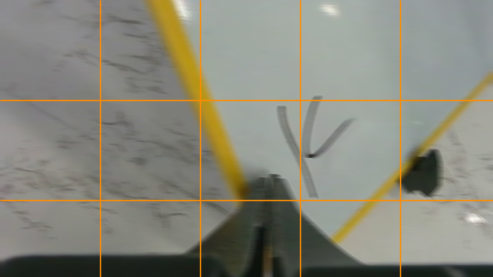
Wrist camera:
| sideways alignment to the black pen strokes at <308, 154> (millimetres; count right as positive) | 16 |
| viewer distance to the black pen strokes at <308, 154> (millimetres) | 162 |
